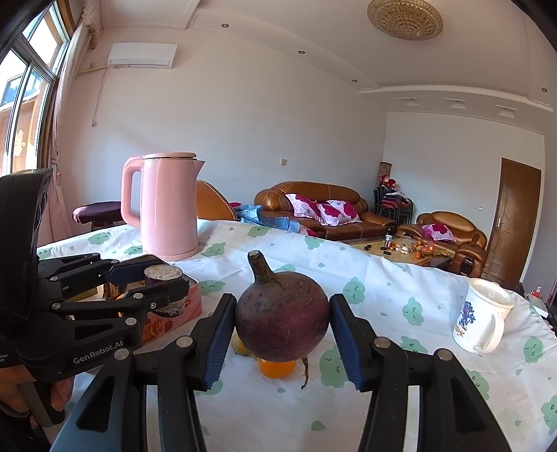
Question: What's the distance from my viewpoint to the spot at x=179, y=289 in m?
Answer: 0.15 meters

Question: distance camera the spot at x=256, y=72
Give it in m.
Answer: 2.45 meters

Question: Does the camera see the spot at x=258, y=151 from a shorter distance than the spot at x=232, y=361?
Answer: no

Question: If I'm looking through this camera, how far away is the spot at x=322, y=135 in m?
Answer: 3.29 meters

